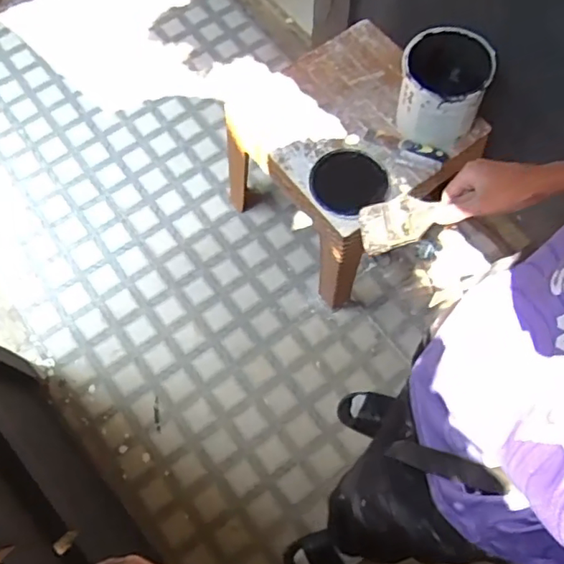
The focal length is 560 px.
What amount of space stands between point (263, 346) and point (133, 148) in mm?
840

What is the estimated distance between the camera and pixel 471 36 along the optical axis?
1.197 m

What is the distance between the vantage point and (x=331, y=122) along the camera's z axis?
1380 mm

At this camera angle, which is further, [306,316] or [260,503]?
[306,316]

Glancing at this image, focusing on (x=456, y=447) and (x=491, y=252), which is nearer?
(x=456, y=447)

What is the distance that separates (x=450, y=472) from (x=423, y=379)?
0.107 metres

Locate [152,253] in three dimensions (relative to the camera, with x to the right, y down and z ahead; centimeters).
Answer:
(-40.6, -8.9, 175.7)

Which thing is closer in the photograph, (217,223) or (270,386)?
(270,386)

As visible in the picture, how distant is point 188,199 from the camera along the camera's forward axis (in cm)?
184.1

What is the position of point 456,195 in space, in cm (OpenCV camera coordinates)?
(22.2, -11.0, 71.6)

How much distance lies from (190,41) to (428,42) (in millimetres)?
1215

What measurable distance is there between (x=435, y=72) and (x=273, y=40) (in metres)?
1.052

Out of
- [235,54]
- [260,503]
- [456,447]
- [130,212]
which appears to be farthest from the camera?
[235,54]

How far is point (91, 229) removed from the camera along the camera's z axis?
5.848 feet

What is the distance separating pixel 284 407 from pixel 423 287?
1.796ft

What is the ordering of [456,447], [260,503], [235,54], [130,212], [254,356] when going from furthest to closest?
[235,54] > [130,212] > [254,356] > [260,503] > [456,447]

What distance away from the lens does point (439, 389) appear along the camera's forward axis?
1.945 feet

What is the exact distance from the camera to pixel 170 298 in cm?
169.3

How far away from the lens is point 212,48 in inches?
83.66

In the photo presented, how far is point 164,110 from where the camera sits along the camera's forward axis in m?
1.993

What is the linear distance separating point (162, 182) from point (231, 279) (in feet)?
1.417

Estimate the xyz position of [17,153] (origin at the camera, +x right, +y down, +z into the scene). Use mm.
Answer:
(-891, -431, 1889)

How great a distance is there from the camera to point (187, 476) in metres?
1.495
